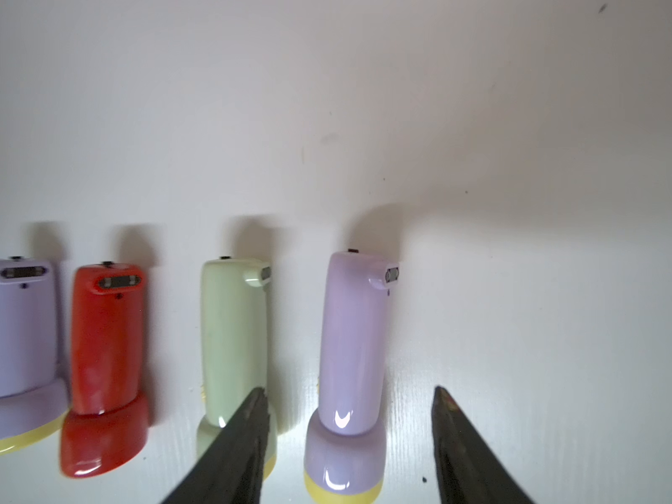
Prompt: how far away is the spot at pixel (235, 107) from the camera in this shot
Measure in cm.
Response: Somewhere near 17.9 cm.

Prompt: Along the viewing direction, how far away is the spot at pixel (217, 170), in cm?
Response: I'd say 18.4 cm.

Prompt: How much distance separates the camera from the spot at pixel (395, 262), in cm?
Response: Maybe 16.4 cm.

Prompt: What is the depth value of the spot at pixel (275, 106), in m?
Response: Looks like 0.173 m.

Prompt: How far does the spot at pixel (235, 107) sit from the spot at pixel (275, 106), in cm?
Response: Roughly 2.7 cm in a straight line.

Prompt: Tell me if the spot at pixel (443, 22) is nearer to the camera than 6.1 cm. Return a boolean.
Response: false

